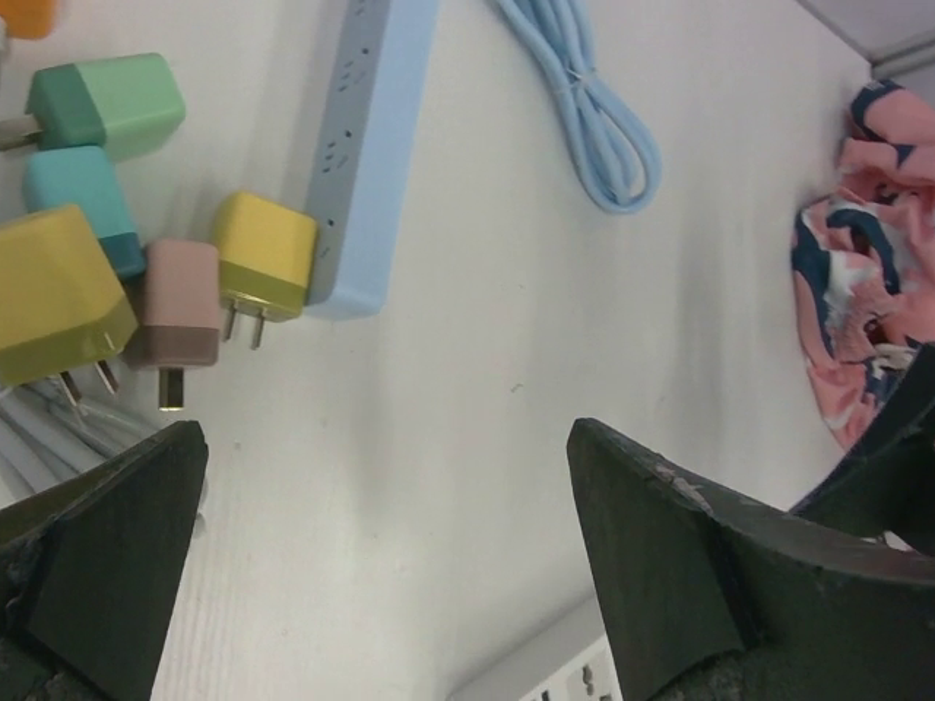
Which direction in the picture, left or right, would the yellow plug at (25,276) travel if it were pushed directly away from the gripper? left
If you ran np.fliplr on the photo, which side would the yellow plug appear on, left or right? right
If the photo were a map with north at the top, would the yellow plug be south of the white power strip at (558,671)? no
Which of right or left would make the claim 'the white power strip isn't on the gripper's ___' the truth, judging by the camera view? left
